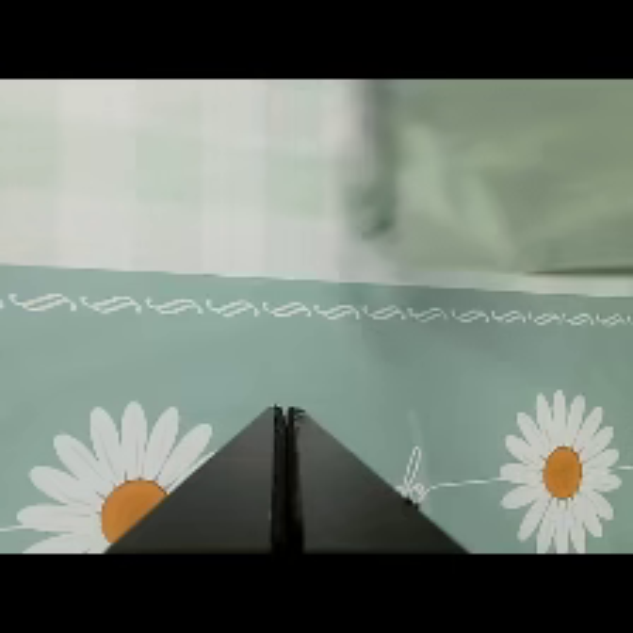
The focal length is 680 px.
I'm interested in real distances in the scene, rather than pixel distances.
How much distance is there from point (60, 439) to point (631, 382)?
0.427 meters

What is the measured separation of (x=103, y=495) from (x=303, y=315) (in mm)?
154

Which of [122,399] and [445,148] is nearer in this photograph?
[122,399]

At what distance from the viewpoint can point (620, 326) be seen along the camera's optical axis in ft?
1.739

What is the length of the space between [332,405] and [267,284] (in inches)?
3.34

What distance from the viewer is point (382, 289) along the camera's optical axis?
43.8 cm

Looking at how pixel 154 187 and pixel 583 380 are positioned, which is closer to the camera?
pixel 154 187

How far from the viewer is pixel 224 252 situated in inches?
15.43

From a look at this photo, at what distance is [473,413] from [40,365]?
281 mm

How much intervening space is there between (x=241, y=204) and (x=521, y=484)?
0.277m

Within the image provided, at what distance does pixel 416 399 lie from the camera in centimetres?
44.5

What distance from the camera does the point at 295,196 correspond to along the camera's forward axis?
0.413 m

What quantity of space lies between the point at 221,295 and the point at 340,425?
0.359 ft

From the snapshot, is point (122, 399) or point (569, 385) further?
point (569, 385)

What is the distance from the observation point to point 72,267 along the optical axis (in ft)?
1.165

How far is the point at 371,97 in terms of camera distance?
0.439 meters

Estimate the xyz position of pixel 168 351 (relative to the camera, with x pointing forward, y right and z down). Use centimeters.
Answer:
(37.5, -7.0, 1.3)

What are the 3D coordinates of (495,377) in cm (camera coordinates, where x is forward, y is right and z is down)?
(47.6, 14.1, 3.5)

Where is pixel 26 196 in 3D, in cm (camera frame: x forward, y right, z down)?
(34.7, -13.7, -6.7)

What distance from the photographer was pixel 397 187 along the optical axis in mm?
445

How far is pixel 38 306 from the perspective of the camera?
347 millimetres
